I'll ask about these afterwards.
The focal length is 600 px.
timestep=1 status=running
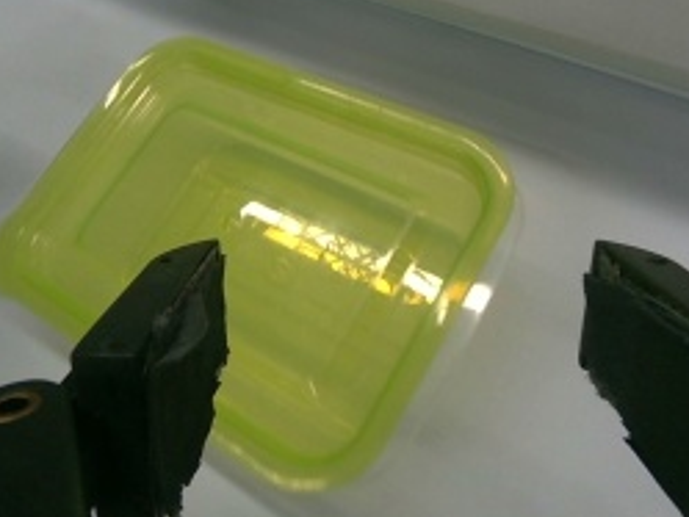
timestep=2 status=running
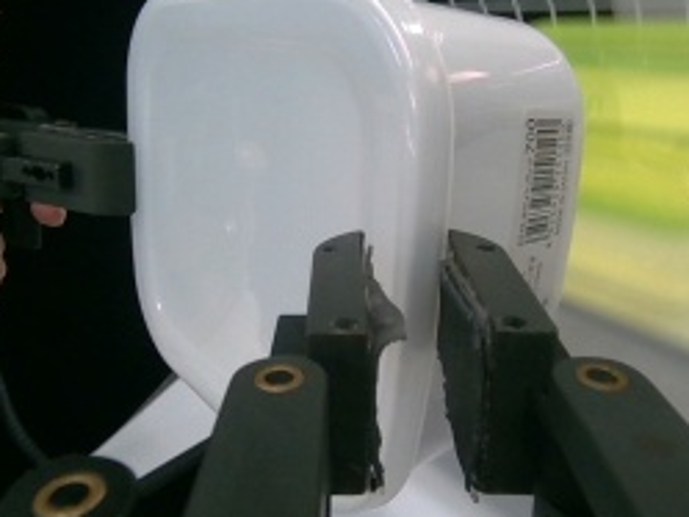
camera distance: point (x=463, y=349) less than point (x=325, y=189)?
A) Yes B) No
A
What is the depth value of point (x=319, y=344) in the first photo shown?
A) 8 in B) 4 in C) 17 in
A
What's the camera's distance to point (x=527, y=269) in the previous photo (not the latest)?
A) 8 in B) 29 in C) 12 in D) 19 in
A
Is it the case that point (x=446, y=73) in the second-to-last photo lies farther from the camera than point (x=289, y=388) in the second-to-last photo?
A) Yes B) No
A
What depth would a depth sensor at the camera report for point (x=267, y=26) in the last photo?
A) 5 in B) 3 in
A
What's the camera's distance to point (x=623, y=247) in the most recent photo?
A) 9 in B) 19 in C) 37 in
A
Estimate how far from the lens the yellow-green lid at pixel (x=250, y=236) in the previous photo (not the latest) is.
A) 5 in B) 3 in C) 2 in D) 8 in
D
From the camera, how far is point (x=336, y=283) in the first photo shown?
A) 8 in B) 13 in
A
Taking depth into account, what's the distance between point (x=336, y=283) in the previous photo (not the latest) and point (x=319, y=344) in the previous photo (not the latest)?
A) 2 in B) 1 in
B
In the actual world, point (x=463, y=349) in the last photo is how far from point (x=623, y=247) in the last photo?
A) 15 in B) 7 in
B
